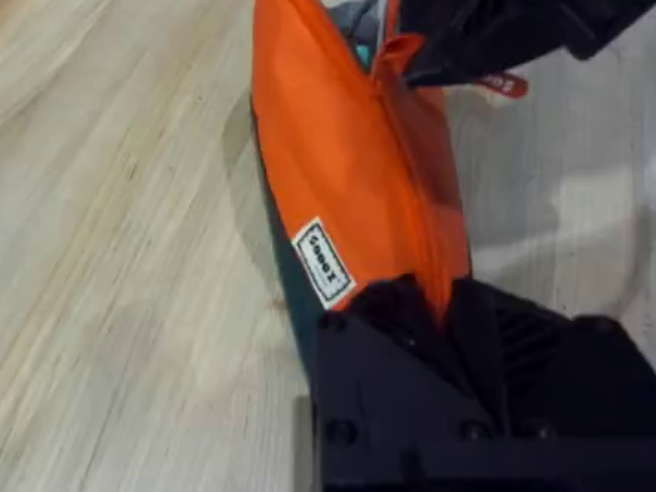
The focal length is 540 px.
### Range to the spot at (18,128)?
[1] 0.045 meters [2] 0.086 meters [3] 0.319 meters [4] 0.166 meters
[3]

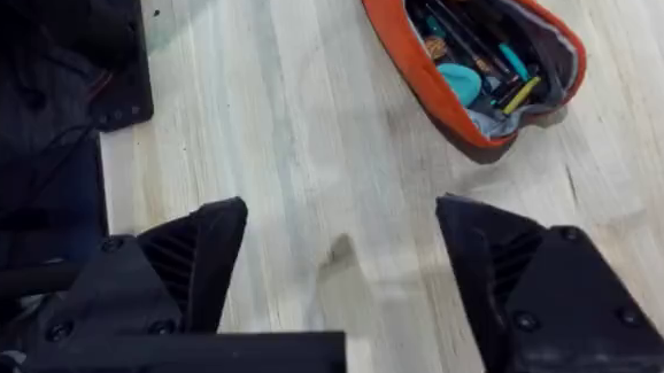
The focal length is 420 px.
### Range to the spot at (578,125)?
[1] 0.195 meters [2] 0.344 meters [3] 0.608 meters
[2]

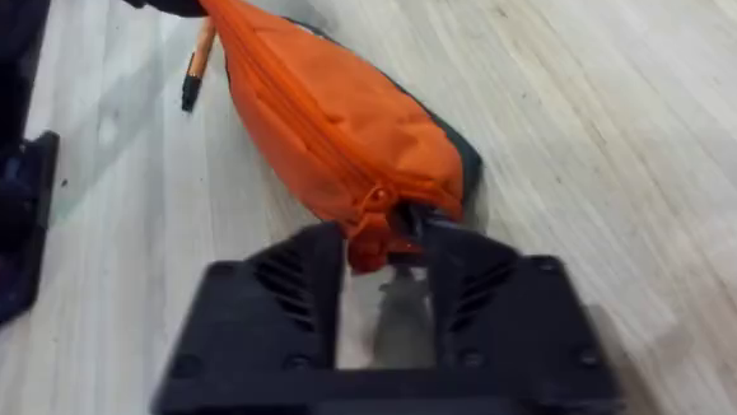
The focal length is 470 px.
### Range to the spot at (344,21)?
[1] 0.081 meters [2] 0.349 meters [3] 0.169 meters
[2]

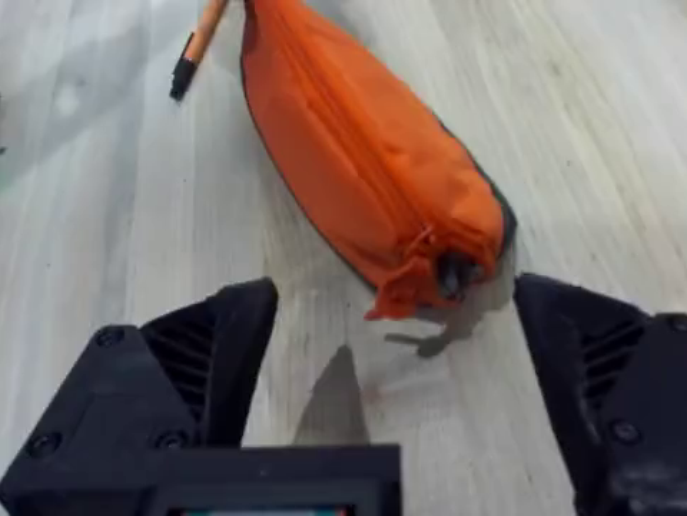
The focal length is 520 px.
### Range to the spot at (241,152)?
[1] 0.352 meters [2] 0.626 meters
[1]

